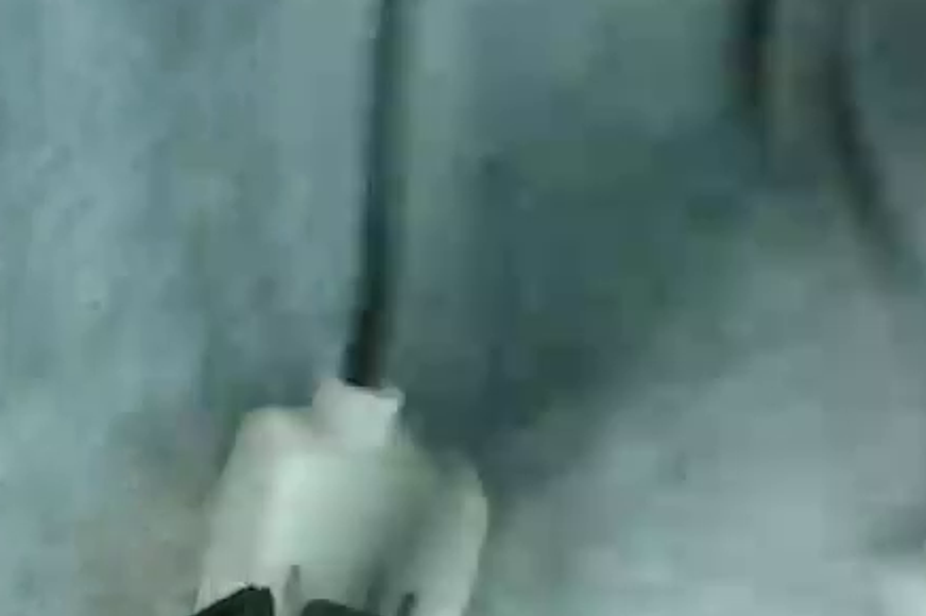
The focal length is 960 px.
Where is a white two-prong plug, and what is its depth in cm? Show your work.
Position in the image: (343, 495)
Edges: (218, 482), (485, 533)
Span in pixels = √((485 - 218)² + (533 - 482)²) = 272 px
Physical span ≈ 3.2 cm
Distance = focal length · physical span / span in pixels = 960 · 3.2 / 272 = 11.3 cm
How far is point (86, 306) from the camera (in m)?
0.099
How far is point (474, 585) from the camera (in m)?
0.114
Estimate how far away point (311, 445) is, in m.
0.107
